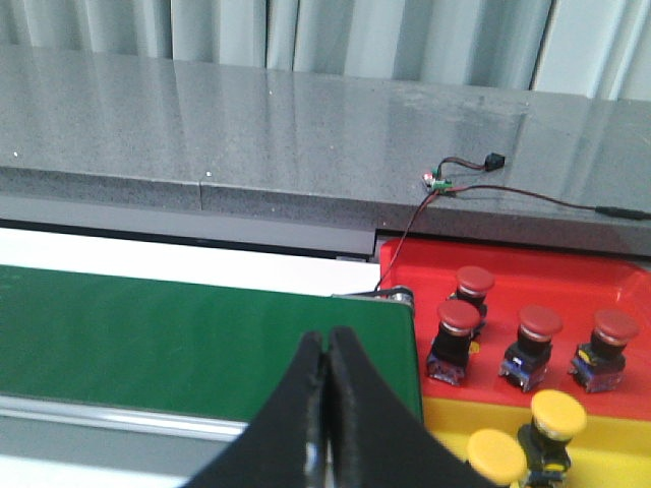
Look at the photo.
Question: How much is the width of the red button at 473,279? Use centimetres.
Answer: 3.6

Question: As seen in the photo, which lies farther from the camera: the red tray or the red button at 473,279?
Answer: red tray

